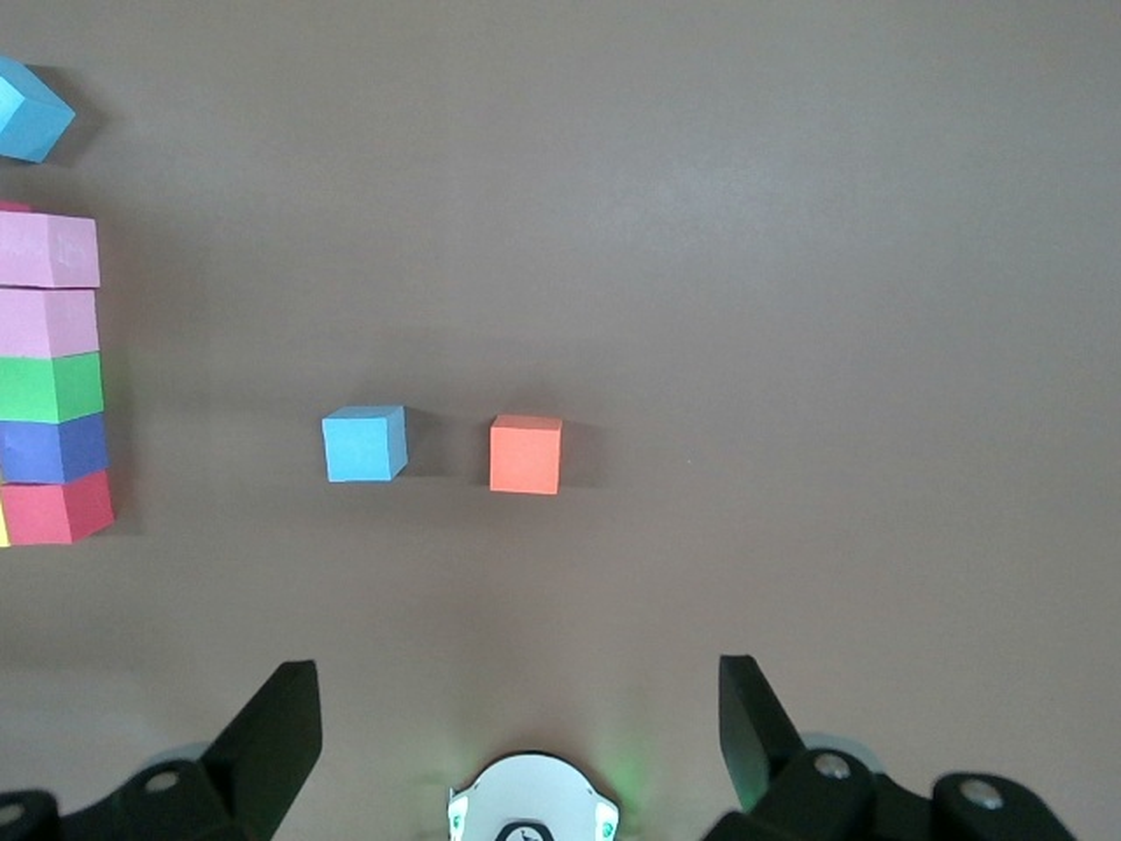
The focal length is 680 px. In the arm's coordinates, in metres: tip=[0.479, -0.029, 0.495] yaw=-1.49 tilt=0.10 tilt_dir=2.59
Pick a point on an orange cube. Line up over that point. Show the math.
Orange cube: pixel (522, 442)
Where the gripper would land: (579, 382)
Error right in the image: about -0.049 m
Error up in the image: about -0.045 m
Image right, in the arm's axes = (cos(yaw), sin(yaw)) = (cos(-1.49), sin(-1.49)) = (0.081, -0.997)
Image up, in the arm's axes = (-sin(yaw), cos(yaw)) = (0.997, 0.081)
Move = error right * image right + error up * image up = -0.049 * (0.081, -0.997) + (-0.045) * (0.997, 0.081) = (-0.049, 0.045) m
New position = tip + move = (0.479, -0.029) + (-0.049, 0.045) = (0.430, 0.016) m
Length of the move = sqrt((-0.049)^2 + 0.045^2) = 0.067 m
Lined up before the move (within 0.02 m)? 0.067 >= 0.02, so no
